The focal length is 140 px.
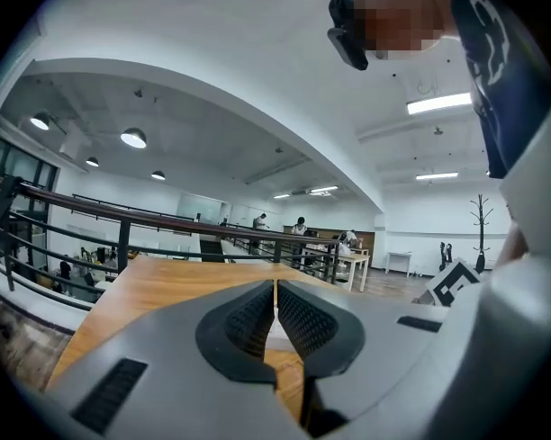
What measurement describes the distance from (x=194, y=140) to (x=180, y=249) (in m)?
4.524

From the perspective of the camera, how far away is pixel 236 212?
602.7cm

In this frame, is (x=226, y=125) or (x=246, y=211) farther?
(x=246, y=211)

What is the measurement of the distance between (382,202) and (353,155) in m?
2.777

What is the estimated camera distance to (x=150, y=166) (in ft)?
13.163

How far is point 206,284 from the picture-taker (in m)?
0.492

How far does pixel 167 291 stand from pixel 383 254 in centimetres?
580.1

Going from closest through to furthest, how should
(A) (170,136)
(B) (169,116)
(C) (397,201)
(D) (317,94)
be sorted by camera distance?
(D) (317,94)
(B) (169,116)
(A) (170,136)
(C) (397,201)

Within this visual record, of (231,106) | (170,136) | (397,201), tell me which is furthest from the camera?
(397,201)

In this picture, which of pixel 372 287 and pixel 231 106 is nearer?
pixel 231 106

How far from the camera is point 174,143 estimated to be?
3657 millimetres

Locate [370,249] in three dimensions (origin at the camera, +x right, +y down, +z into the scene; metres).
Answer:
(3.653, 1.170, 4.605)

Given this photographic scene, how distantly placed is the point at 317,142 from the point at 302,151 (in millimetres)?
237

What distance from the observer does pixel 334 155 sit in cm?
195.1

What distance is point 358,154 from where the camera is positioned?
107.75 inches

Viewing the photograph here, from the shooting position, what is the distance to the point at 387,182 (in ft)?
14.081

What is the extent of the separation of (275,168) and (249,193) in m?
1.949

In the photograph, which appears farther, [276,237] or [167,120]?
[167,120]

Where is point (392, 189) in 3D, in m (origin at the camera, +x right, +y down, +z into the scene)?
(4.404, -1.110, 4.115)

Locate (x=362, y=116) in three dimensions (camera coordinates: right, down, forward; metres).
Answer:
(1.942, -2.284, 2.264)

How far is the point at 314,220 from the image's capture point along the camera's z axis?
5955 mm

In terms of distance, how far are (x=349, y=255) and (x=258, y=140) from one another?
3.694 m

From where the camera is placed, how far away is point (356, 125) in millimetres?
2557
